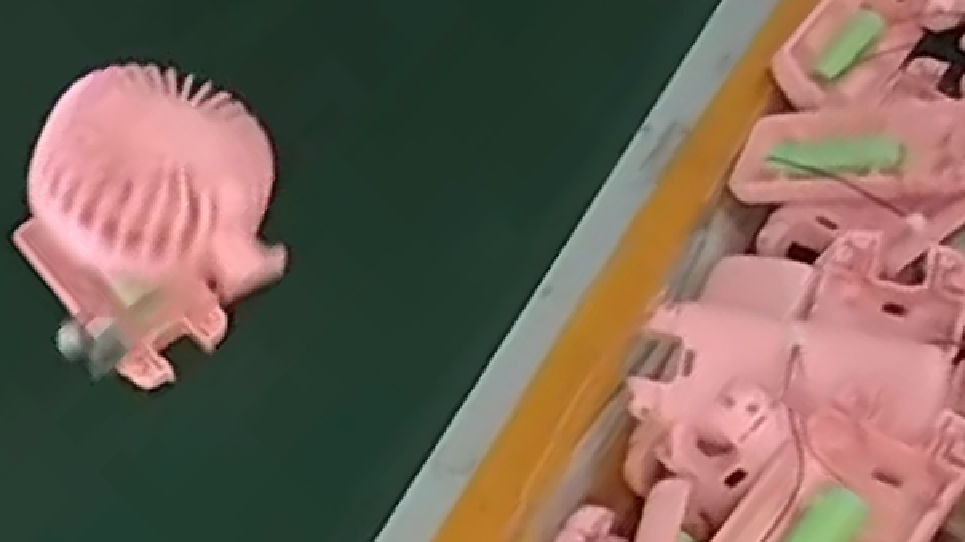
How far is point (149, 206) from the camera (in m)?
0.43
